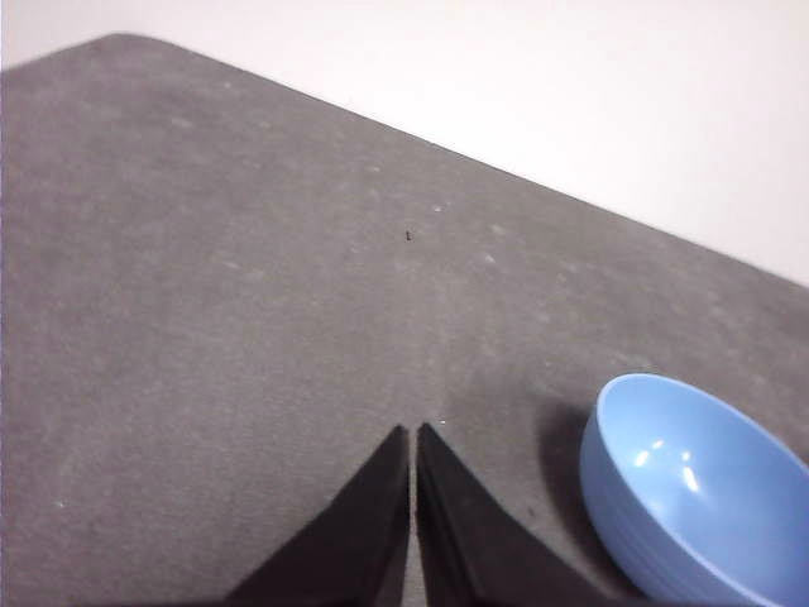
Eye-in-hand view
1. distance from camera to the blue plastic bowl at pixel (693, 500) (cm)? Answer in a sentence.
From the viewpoint of this photo, the blue plastic bowl at pixel (693, 500) is 32.2 cm away.
